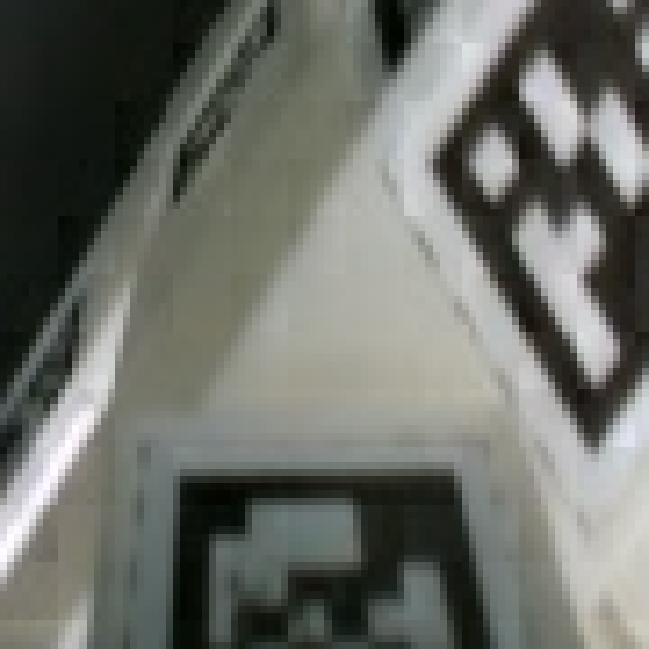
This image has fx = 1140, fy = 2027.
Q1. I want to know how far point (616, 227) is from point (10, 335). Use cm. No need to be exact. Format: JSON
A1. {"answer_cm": 13}

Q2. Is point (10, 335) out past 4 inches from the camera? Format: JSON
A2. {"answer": true}

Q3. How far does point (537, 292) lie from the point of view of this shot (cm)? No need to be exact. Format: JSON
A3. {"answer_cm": 9}

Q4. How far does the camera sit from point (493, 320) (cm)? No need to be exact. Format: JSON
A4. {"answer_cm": 9}

